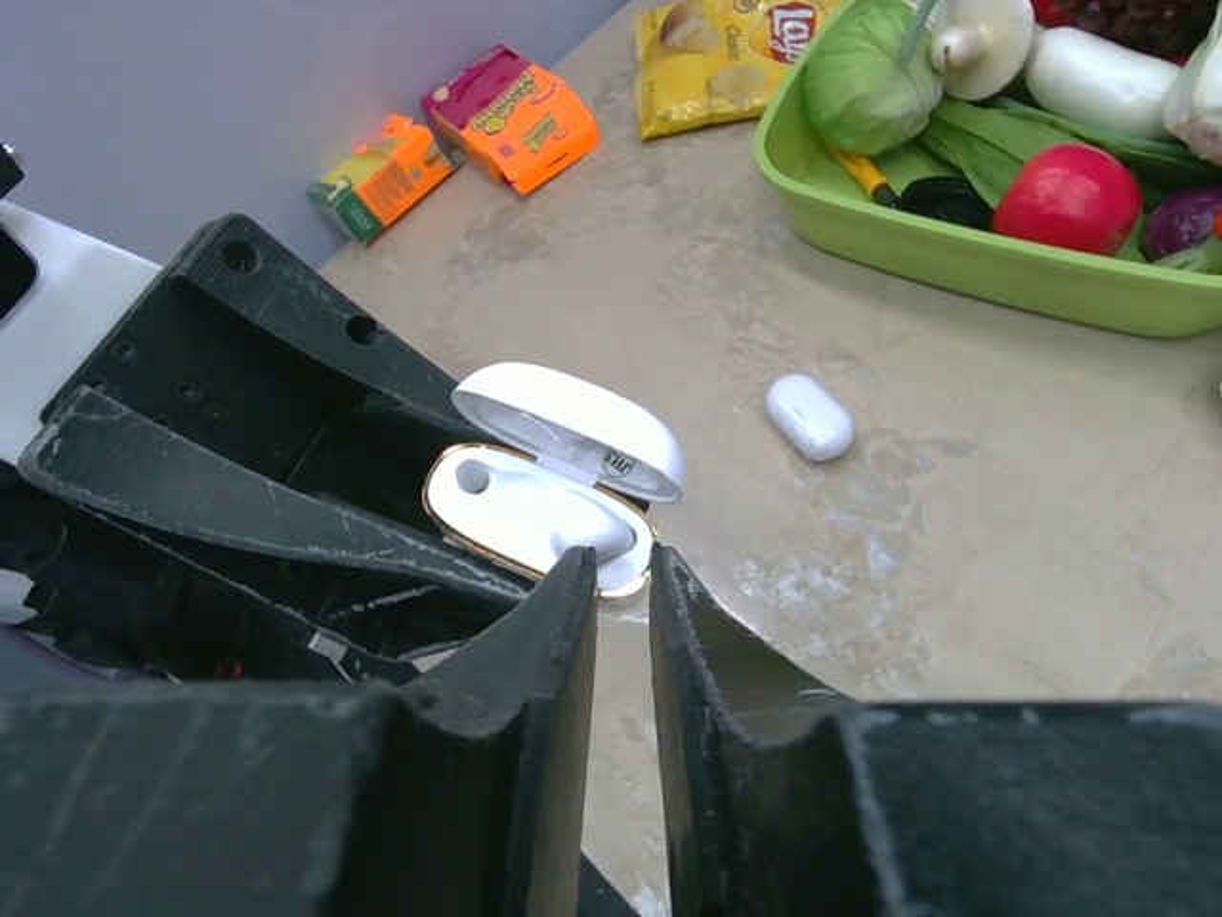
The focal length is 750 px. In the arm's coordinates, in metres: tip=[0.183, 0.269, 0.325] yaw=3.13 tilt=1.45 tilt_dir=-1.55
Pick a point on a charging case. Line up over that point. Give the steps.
Charging case: at (575, 438)
Spot straight below the gripper: (627, 573)
Offset right in the image ~ -0.007 m
Offset up in the image ~ 0.025 m
Image right, in the arm's axes = (cos(yaw), sin(yaw)) = (cos(3.13), sin(3.13)) = (-1.000, 0.012)
Image up, in the arm's axes = (-sin(yaw), cos(yaw)) = (-0.012, -1.000)
Move = offset right * image right + offset up * image up = -0.007 * (-1.000, 0.012) + 0.025 * (-0.012, -1.000) = (0.007, -0.025) m
Target = tip + move = (0.183, 0.269) + (0.007, -0.025) = (0.190, 0.244) m
Length of the move = sqrt(0.007**2 + (-0.025)**2) = 0.026 m
Lined up to begin with (within 0.02 m)? 0.026 >= 0.02, so no
